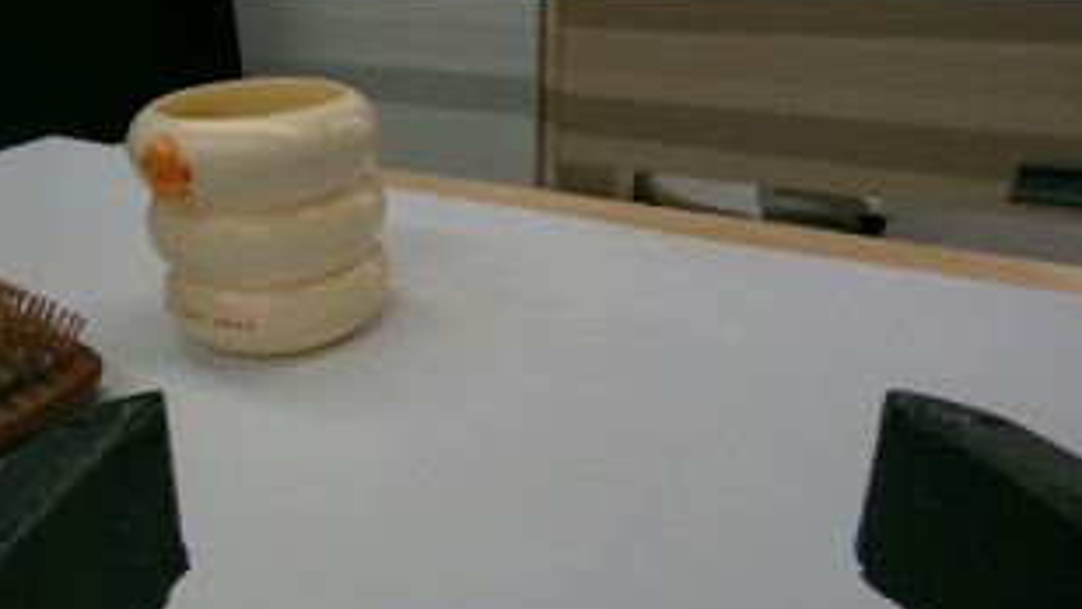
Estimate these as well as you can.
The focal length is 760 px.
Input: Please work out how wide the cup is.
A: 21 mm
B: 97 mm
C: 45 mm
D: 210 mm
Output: B
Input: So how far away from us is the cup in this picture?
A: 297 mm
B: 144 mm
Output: A
